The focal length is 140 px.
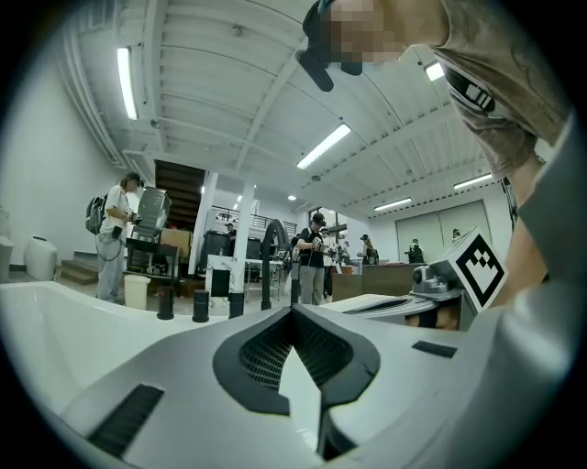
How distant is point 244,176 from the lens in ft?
9.72

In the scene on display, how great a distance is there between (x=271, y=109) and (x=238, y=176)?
168.7 centimetres

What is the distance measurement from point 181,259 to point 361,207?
5682 millimetres

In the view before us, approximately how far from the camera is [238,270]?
8.318 ft

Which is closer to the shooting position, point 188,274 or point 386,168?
point 188,274

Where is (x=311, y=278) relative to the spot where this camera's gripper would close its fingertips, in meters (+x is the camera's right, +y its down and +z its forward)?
(0.223, 0.537, 1.676)

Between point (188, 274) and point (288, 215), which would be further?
point (288, 215)

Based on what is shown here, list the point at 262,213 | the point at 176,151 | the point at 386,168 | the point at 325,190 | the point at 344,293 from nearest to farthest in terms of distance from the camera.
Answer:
the point at 344,293, the point at 176,151, the point at 386,168, the point at 325,190, the point at 262,213

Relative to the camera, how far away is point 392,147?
1.83 metres

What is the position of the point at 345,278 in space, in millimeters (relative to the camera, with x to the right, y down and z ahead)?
(515, 436, 1310)

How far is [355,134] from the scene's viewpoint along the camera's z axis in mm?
1958

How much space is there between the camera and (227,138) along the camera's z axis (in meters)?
2.13

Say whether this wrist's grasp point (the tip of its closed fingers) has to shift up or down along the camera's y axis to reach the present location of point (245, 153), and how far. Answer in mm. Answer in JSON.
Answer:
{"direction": "up", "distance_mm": 1604}

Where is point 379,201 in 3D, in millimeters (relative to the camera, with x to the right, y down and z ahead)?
(2868, -1109, 4167)

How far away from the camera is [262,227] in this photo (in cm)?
544.0

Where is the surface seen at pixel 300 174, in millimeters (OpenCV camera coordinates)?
(157, -1500, 3260)

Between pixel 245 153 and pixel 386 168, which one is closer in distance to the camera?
pixel 245 153

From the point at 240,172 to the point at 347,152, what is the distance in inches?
92.51

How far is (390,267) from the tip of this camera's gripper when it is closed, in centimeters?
115.1

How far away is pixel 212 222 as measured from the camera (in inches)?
156.81

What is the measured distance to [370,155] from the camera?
2183mm

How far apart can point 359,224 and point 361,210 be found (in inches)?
42.57

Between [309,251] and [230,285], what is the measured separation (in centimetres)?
134.0

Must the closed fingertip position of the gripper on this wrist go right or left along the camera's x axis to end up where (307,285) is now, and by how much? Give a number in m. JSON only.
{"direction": "right", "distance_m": 0.174}

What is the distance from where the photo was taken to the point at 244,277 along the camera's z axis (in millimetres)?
2670

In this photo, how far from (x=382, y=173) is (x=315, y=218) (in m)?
2.49

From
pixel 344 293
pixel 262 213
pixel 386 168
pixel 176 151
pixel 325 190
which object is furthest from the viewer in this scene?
pixel 262 213
